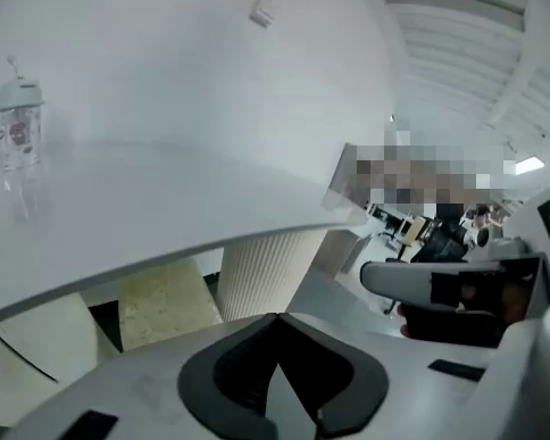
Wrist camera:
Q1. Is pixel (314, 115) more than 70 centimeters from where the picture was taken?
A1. yes

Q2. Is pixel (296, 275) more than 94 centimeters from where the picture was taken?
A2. no

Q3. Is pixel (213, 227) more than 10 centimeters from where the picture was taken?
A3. yes

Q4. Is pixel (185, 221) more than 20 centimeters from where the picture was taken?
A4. no

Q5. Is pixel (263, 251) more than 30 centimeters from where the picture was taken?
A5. yes

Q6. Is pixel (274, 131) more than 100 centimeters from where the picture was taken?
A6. no

